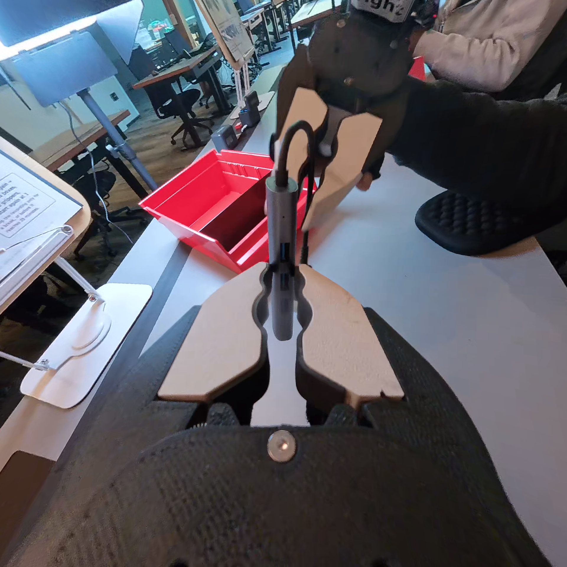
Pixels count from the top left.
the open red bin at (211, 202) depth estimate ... 0.590 m
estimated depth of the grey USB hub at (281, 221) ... 0.118 m
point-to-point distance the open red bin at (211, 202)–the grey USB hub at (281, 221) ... 0.532 m
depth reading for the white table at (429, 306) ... 0.297 m
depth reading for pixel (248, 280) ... 0.111 m
